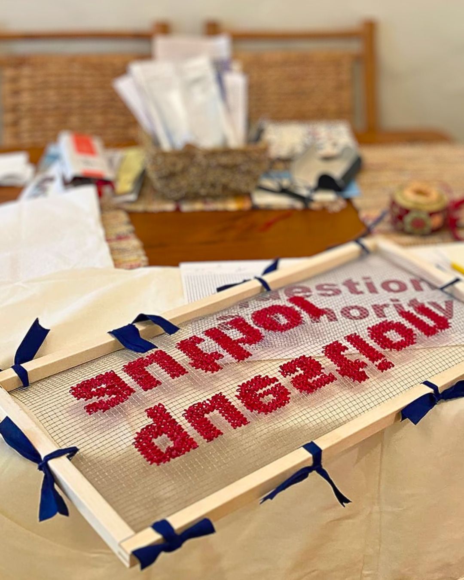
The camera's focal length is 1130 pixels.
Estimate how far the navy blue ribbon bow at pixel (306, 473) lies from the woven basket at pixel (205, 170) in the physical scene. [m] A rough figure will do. About 0.9 meters.
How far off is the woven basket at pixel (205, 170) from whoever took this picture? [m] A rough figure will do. About 2.3 meters.
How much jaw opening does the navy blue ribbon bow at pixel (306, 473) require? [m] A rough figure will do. About 0.1 meters.
